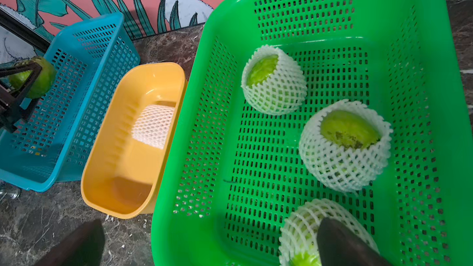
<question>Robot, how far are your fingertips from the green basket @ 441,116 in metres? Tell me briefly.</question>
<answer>I estimate 0.206 metres.</answer>
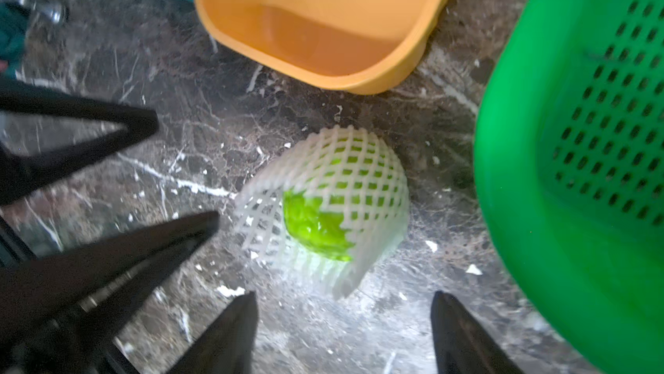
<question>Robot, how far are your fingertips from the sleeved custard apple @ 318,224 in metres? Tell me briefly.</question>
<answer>I estimate 0.042 metres.</answer>
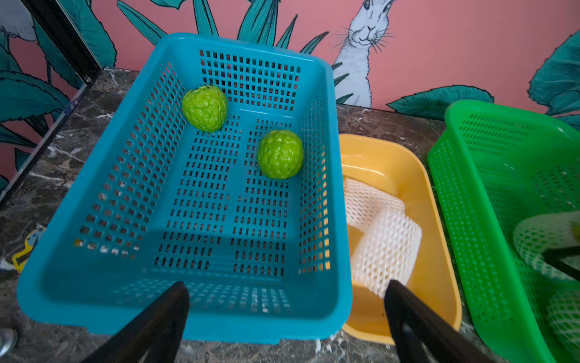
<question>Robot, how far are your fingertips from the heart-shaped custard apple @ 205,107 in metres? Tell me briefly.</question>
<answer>I estimate 0.285 metres.</answer>
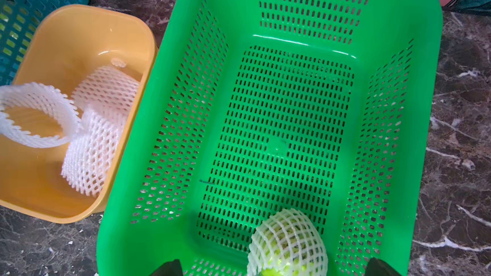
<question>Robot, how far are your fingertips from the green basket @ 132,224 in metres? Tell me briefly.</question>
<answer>I estimate 0.165 metres.</answer>
